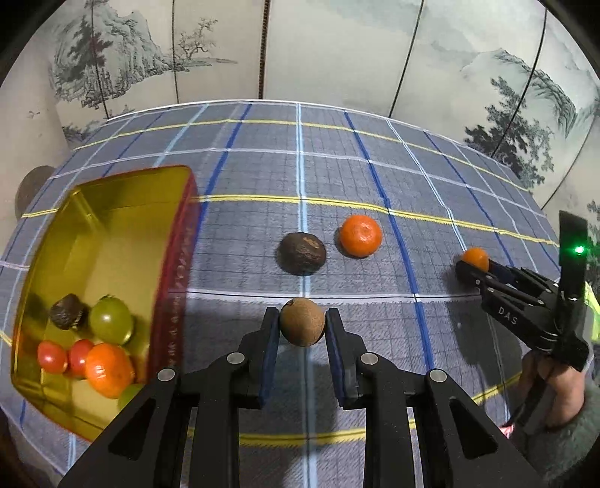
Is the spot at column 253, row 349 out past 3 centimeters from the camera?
yes
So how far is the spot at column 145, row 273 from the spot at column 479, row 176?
around 60.9 centimeters
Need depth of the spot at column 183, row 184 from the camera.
around 20.5 centimeters
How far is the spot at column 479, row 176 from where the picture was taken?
around 37.8 centimeters
